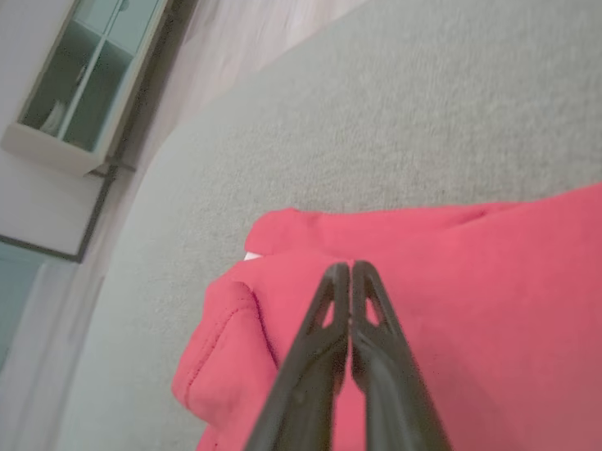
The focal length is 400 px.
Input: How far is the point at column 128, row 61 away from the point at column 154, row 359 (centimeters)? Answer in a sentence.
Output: The direct distance between the point at column 128, row 61 and the point at column 154, row 359 works out to 205.9 cm.
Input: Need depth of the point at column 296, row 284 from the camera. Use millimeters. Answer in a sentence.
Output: The point at column 296, row 284 has a depth from the camera of 150 mm.
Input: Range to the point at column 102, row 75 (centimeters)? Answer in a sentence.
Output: The point at column 102, row 75 appears at a camera distance of 202.8 cm.
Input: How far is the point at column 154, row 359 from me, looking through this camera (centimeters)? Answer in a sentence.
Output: Along the camera's viewing axis, the point at column 154, row 359 is 30.3 cm out.
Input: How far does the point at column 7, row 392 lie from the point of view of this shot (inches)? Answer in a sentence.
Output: The estimated depth of the point at column 7, row 392 from the camera is 98.6 in.
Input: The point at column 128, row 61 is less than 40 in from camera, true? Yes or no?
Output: no
